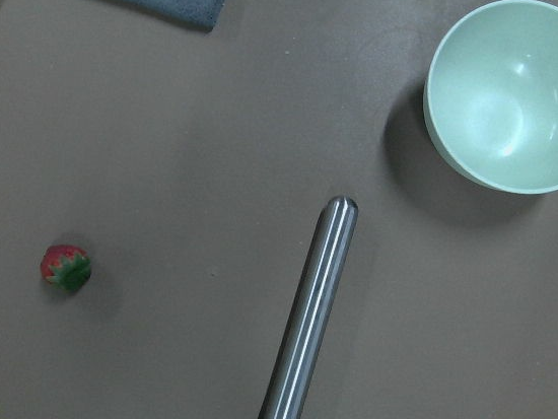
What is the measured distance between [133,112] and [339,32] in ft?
0.564

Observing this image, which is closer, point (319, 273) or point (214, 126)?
point (319, 273)

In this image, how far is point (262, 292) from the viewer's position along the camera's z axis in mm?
351

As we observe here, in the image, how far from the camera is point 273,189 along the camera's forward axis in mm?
358

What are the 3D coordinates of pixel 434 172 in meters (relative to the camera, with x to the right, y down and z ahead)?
(0.121, -0.028, 0.362)

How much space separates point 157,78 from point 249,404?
10.04 inches

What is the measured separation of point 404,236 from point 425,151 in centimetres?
6.9

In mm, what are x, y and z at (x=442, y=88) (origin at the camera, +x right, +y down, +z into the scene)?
(120, -89, 343)

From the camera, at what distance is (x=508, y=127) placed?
1.170ft

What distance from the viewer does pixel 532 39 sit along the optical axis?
1.109 ft

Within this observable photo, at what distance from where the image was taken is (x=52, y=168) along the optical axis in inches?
14.03

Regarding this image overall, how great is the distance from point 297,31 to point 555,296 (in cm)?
28.6

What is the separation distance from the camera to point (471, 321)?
1.155ft

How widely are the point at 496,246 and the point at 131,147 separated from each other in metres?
0.289

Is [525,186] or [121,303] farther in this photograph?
[121,303]

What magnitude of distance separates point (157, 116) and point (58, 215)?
0.105m

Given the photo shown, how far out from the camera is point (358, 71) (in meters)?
0.368

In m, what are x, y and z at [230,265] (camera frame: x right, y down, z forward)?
(-0.036, 0.042, 0.352)

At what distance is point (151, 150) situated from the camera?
359 mm

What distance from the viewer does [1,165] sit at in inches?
14.00
